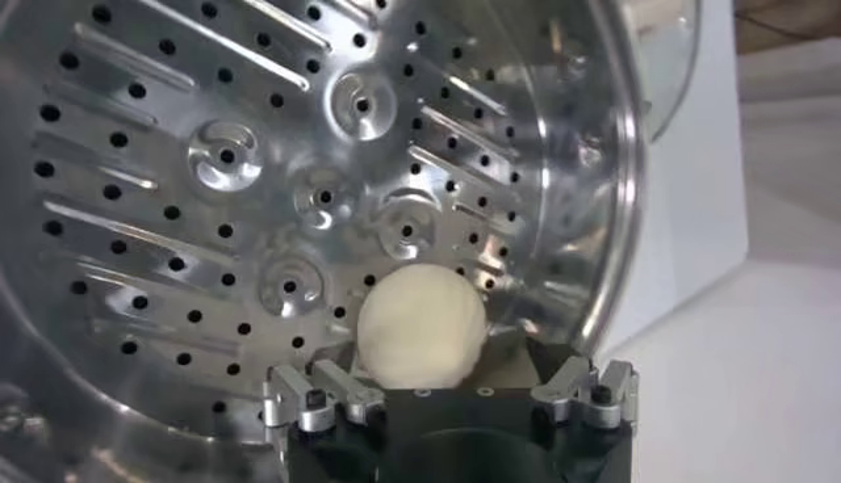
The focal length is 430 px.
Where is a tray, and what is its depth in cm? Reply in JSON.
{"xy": [199, 198], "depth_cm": 20.7}
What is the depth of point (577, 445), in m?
0.142
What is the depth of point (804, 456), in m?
0.387
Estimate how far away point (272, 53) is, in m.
0.208
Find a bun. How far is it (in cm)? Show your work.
Location: (421, 328)
Endpoints: (358, 326), (486, 326)
Apparent size = 486 - 358 = 128 px
Actual size ≈ 7.5 cm
Depth = focal length × actual size / apparent size = 430 × 7.5 / 128 = 25.2 cm
